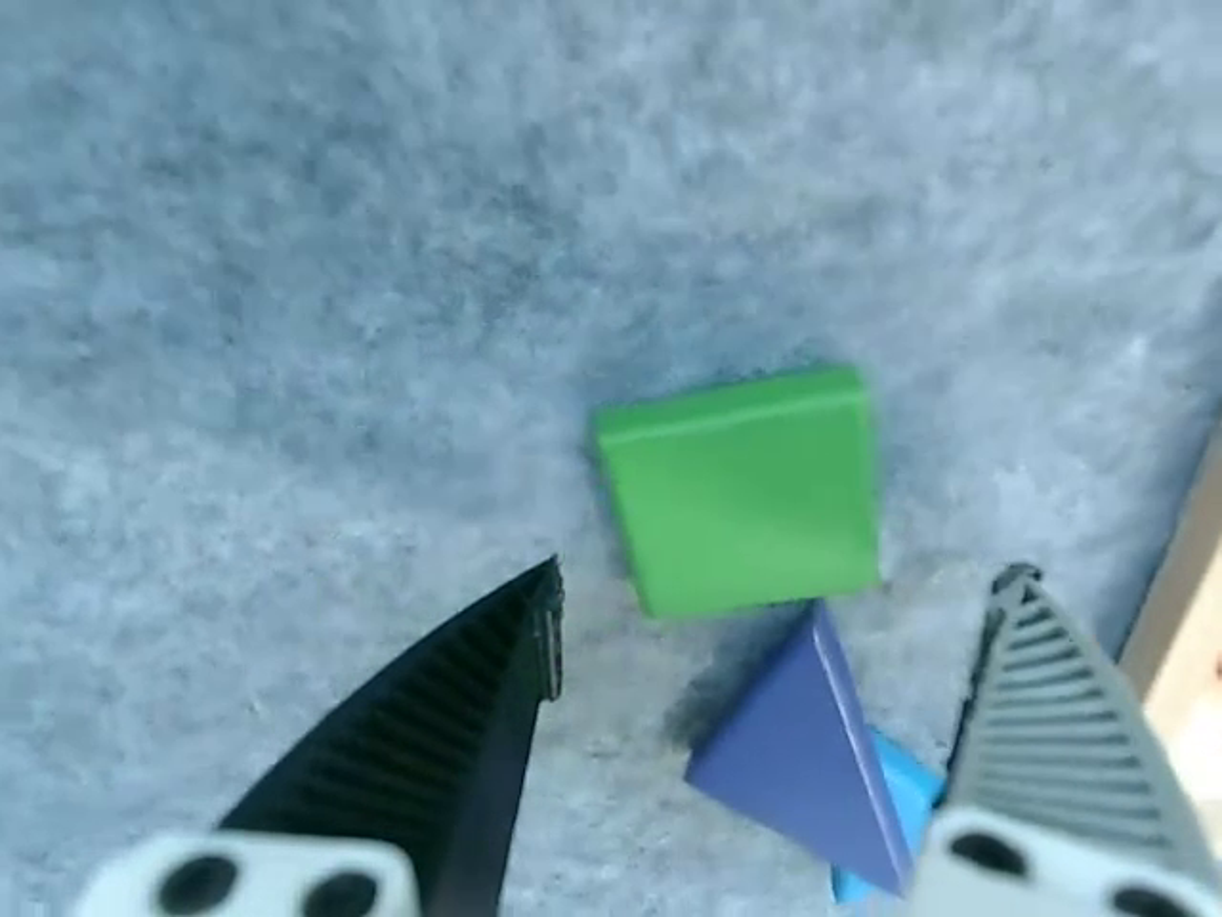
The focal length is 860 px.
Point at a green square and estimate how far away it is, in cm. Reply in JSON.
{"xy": [739, 482], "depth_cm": 11.4}
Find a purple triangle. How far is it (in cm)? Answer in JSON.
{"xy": [791, 759], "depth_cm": 14.8}
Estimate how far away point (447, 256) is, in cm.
10.5
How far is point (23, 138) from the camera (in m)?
0.097
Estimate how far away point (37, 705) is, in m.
0.153
